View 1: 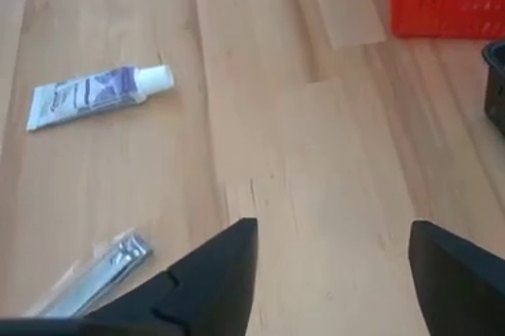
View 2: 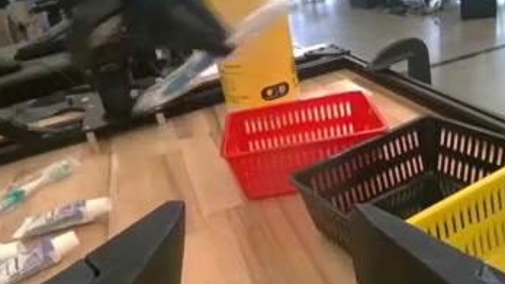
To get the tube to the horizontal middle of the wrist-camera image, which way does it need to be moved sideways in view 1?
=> right
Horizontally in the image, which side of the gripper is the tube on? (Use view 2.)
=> left
